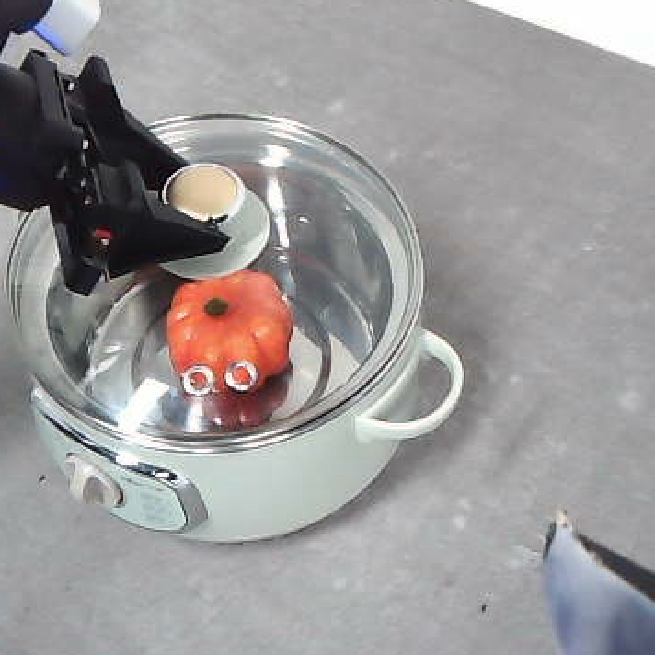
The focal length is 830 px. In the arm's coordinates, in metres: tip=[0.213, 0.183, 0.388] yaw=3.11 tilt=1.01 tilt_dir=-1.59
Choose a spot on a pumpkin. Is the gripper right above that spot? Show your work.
Pumpkin: pixel (227, 324)
Spot straight below the gripper: below the image
Offset right in the image ~ -0.023 m
Offset up in the image ~ 0.263 m
Image right, in the arm's axes = (cos(yaw), sin(yaw)) = (cos(3.11), sin(3.11)) = (-1.000, 0.032)
Image up, in the arm's axes = (-sin(yaw), cos(yaw)) = (-0.032, -1.000)
Move = offset right * image right + offset up * image up = -0.023 * (-1.000, 0.032) + 0.263 * (-0.032, -1.000) = (0.015, -0.264) m
Goal = tip + move = (0.213, 0.183) + (0.015, -0.264) = (0.228, -0.081) m
Distance to move = sqrt(0.015**2 + (-0.264)**2) = 0.264 m
Lined up (within 0.02 m)? 0.264 >= 0.02, so no
